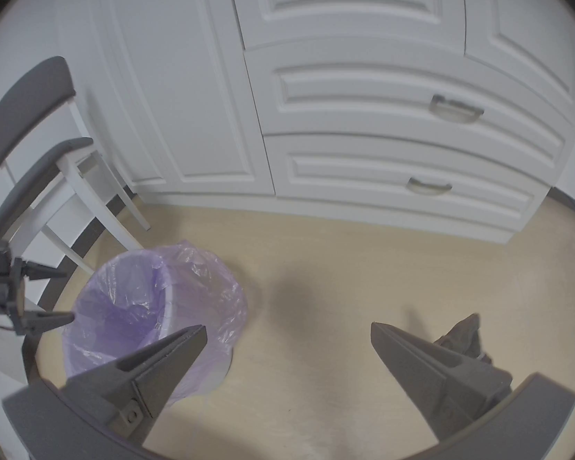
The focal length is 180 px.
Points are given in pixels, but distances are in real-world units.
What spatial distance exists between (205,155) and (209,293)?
1.360 feet

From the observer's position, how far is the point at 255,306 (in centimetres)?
39.1

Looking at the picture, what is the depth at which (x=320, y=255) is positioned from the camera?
463mm

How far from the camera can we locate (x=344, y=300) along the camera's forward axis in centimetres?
37.2

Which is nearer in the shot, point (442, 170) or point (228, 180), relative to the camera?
point (442, 170)

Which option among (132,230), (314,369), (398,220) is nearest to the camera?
(314,369)

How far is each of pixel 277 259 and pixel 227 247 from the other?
6.43 inches

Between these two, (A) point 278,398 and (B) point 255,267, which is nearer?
(A) point 278,398

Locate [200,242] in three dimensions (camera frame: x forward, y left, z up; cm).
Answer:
(55.4, 28.5, -4.0)

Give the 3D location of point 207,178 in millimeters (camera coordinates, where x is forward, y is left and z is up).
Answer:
(549, 261, 169)

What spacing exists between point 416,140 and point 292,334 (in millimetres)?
471

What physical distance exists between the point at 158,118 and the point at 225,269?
499mm

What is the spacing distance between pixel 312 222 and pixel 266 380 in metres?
0.426

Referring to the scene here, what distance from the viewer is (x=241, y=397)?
256 millimetres

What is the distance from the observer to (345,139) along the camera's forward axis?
34.7 centimetres

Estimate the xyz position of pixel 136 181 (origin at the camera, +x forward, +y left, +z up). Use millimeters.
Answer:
(667, 703, 235)

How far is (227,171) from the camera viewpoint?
503mm

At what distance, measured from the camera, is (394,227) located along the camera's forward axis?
487 mm

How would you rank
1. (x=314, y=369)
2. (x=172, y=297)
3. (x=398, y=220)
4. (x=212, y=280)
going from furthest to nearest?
(x=398, y=220) > (x=314, y=369) > (x=212, y=280) > (x=172, y=297)

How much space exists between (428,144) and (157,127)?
0.708 m

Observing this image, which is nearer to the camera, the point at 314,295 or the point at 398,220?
the point at 314,295

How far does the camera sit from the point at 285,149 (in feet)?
1.328

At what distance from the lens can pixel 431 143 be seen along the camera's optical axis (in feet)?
0.935
